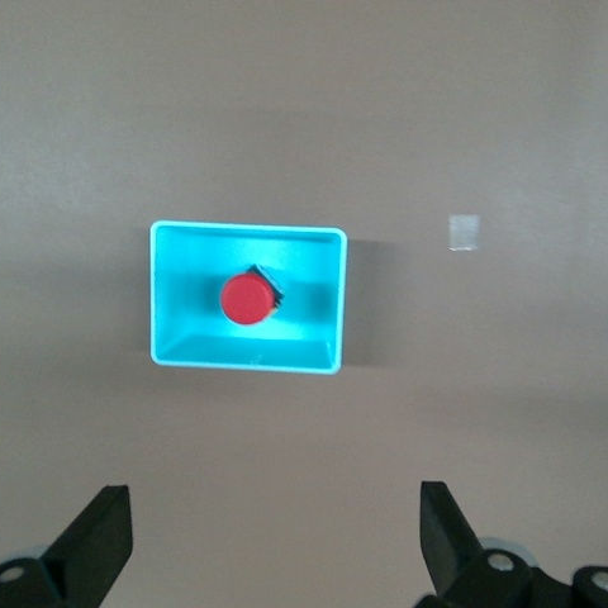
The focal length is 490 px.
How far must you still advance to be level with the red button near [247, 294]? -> 0.195 m
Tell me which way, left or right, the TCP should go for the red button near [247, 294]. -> left
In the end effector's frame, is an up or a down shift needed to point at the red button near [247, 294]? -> up
